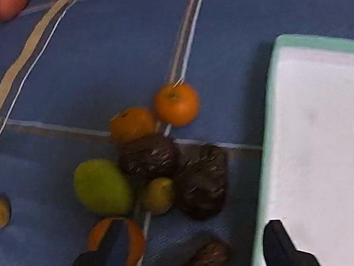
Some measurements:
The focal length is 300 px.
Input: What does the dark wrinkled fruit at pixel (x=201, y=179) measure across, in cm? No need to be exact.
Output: 4
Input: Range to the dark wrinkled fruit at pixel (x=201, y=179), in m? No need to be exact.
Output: 0.19
